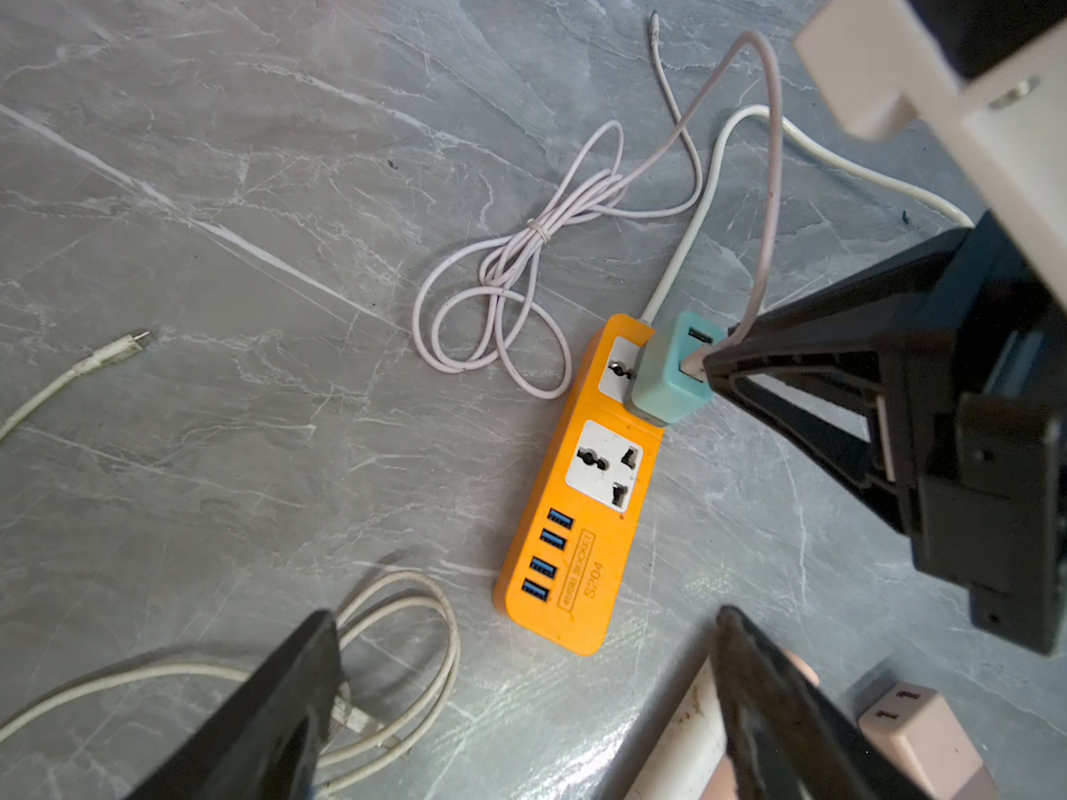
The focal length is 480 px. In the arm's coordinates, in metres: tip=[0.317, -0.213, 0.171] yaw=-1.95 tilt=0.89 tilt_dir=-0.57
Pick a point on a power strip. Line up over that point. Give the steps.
Power strip: at (569, 549)
Spot straight below the gripper: (454, 598)
Gap right in the picture ≈ 0.050 m
Gap up in the picture ≈ 0.020 m
Picture right, in the arm's axes = (cos(yaw), sin(yaw)) = (cos(-1.95), sin(-1.95)) = (-0.370, -0.929)
Picture up, in the arm's axes = (-sin(yaw), cos(yaw)) = (0.929, -0.370)
Move = gap right × picture right + gap up × picture up = 0.050 × (-0.370, -0.929) + 0.020 × (0.929, -0.370) = (0.000, -0.054) m
New position = tip + move = (0.317, -0.213) + (0.000, -0.054) = (0.317, -0.267) m
Length of the move = √(0.000² + (-0.054)²) = 0.054 m
Already lined up (within 0.02 m)? 0.054 ≥ 0.02, so no
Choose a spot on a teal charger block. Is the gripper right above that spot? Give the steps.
Teal charger block: at (666, 393)
Spot straight below the gripper: (454, 598)
Gap right in the picture ≈ 0.087 m
Gap up in the picture ≈ 0.082 m
Picture right, in the arm's axes = (cos(yaw), sin(yaw)) = (cos(-1.95), sin(-1.95)) = (-0.370, -0.929)
Picture up, in the arm's axes = (-sin(yaw), cos(yaw)) = (0.929, -0.370)
Move = gap right × picture right + gap up × picture up = 0.087 × (-0.370, -0.929) + 0.082 × (0.929, -0.370) = (0.044, -0.111) m
New position = tip + move = (0.317, -0.213) + (0.044, -0.111) = (0.361, -0.324) m
Length of the move = √(0.044² + (-0.111)²) = 0.119 m
Lined up (within 0.02 m)? 0.119 ≥ 0.02, so no
